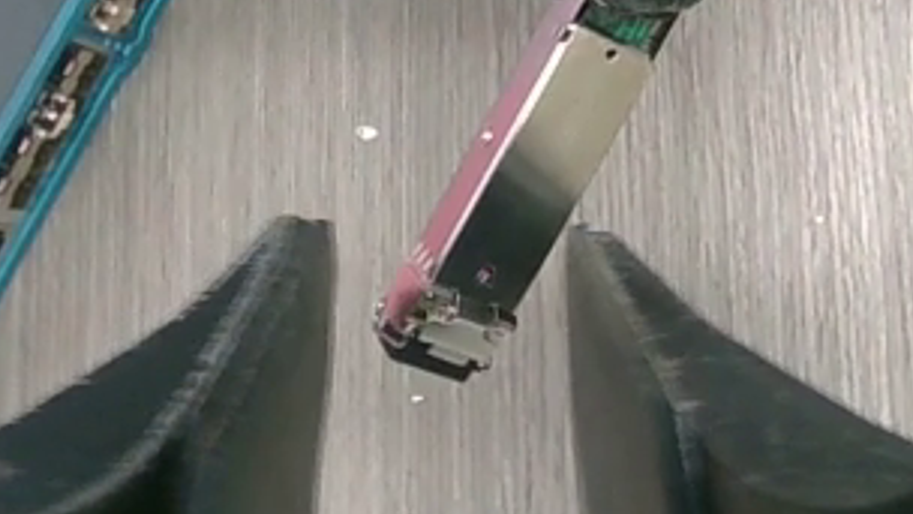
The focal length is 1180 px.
1. The metal connector @ (x=445, y=317) width in centimeters? Leave out the unit.
1.5
2. Estimate the physical length of the metal connector @ (x=445, y=317) from the picture. Report lengths in centimeters. Leave out the unit.
4.8
3. Please tell me the depth of the metal connector @ (x=445, y=317) as seen from the camera. Report lengths in centimeters. Leave out the unit.
14.6
